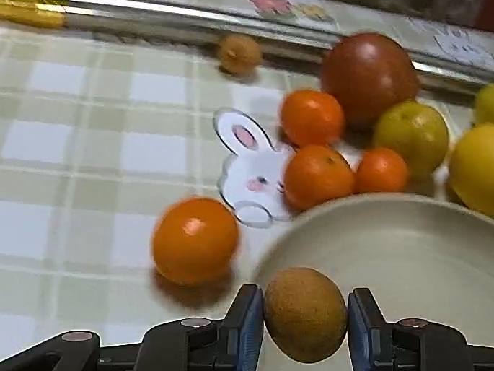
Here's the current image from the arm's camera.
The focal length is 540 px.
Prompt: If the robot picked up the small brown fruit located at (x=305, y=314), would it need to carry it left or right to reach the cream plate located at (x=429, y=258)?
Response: Right.

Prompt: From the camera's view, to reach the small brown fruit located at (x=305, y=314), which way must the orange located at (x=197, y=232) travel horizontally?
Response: Right.

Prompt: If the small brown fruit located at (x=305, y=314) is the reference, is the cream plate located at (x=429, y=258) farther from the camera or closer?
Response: Farther.

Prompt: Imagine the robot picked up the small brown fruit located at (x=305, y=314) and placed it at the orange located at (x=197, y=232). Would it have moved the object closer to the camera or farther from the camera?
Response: Farther.

